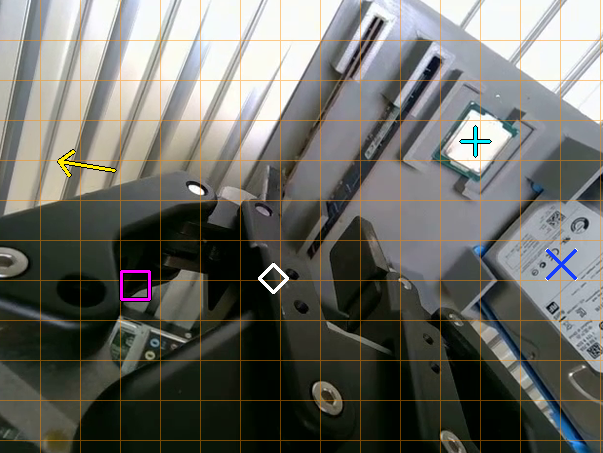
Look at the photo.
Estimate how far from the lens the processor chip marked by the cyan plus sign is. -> 226 mm
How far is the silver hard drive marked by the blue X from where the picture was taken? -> 220 mm
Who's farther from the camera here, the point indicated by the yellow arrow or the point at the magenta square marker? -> the point indicated by the yellow arrow
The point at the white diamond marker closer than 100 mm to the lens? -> yes
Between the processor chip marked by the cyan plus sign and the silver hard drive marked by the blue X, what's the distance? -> 86 mm
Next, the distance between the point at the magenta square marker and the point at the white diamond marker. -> 35 mm
